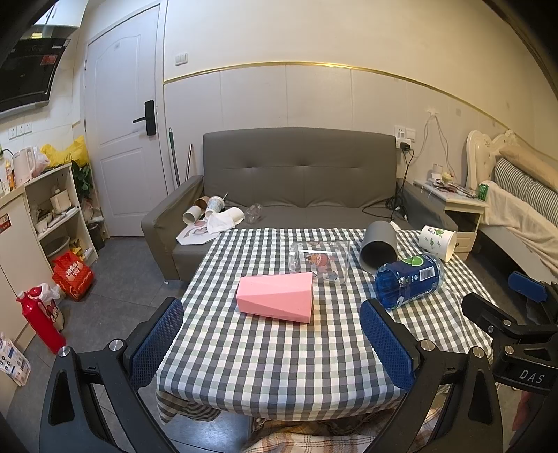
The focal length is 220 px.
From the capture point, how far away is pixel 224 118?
114.6 centimetres

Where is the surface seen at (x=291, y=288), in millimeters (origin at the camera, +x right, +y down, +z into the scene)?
(26, 60, 258)

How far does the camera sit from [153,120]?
1131mm

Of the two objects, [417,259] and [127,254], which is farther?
[127,254]

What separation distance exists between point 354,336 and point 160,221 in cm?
85.7

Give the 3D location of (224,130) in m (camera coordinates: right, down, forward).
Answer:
(-0.285, -0.666, 1.185)

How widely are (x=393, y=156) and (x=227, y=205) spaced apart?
1040mm

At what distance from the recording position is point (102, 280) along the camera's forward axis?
112.3 centimetres

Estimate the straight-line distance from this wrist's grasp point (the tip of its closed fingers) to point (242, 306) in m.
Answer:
0.16

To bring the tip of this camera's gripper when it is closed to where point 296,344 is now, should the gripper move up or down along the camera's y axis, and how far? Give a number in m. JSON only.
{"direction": "down", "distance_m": 0.098}

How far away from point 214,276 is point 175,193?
0.85 m

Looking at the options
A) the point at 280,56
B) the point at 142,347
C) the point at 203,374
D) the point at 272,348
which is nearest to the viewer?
the point at 142,347

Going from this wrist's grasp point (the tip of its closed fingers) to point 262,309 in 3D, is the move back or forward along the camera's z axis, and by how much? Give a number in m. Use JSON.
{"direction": "forward", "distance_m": 0.136}

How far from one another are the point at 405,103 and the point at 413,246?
1.18m

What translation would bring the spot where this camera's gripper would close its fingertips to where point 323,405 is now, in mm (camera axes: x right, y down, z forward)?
(56, 141, 41)

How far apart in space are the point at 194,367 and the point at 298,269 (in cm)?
21.9

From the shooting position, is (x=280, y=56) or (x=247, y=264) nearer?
(x=247, y=264)

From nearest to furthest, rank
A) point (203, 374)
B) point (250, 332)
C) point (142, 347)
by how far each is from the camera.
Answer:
point (142, 347) → point (203, 374) → point (250, 332)

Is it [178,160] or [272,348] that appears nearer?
[272,348]

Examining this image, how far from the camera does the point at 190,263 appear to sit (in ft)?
2.91

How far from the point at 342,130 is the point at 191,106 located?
0.95 metres

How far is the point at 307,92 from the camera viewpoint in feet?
3.42

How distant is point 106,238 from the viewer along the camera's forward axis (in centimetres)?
161.9

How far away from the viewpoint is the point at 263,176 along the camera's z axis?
3.869 ft

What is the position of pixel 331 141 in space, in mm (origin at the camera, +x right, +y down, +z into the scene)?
(340, -548, 1089)

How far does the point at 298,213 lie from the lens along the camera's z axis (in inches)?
43.98

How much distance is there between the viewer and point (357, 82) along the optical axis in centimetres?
97.2
